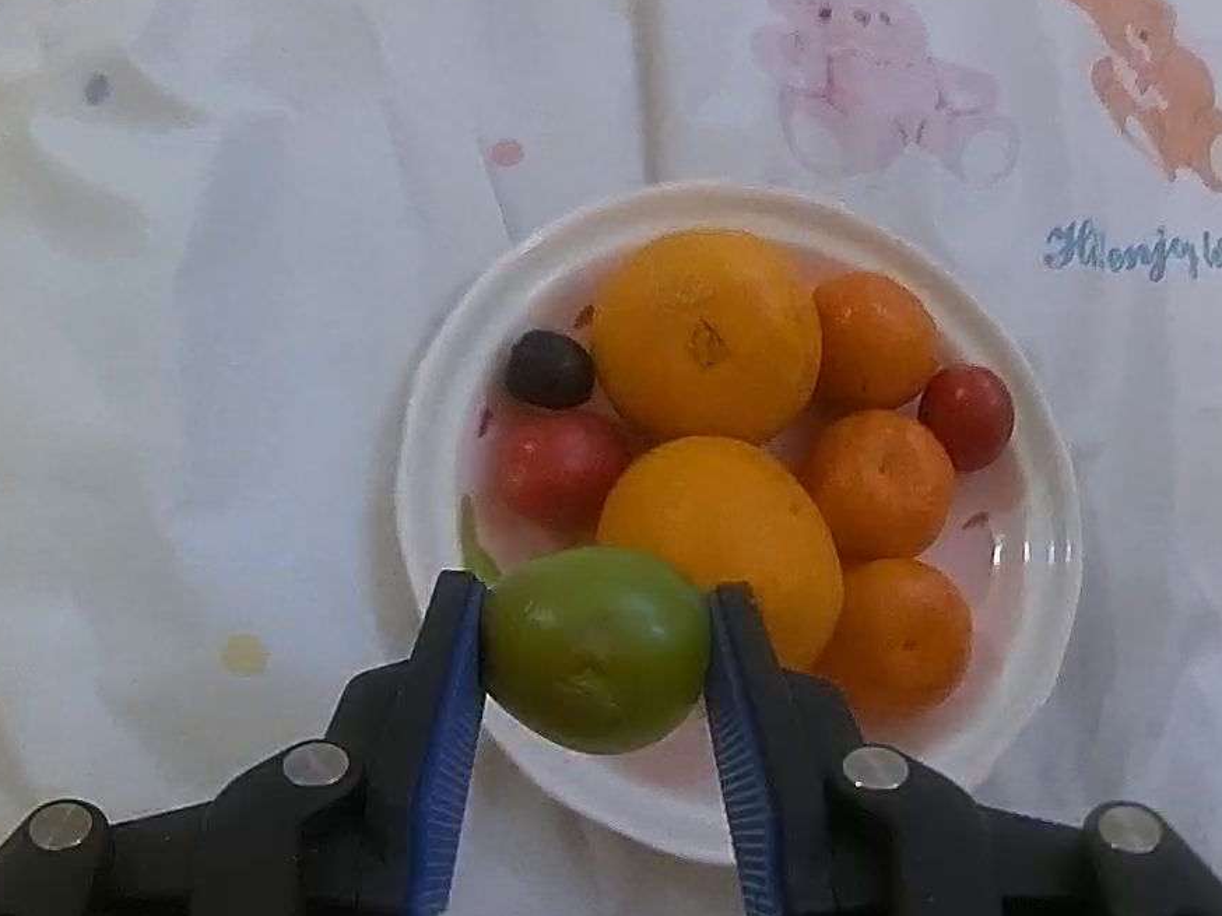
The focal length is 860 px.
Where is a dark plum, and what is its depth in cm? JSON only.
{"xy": [550, 369], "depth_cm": 22.8}
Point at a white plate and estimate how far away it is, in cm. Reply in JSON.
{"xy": [1040, 495], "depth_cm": 24.0}
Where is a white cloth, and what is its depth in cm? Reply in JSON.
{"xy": [334, 76], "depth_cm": 25.9}
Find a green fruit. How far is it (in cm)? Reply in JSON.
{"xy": [593, 666], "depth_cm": 10.5}
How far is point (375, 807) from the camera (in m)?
0.07
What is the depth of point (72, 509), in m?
0.19
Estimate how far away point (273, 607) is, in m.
0.19
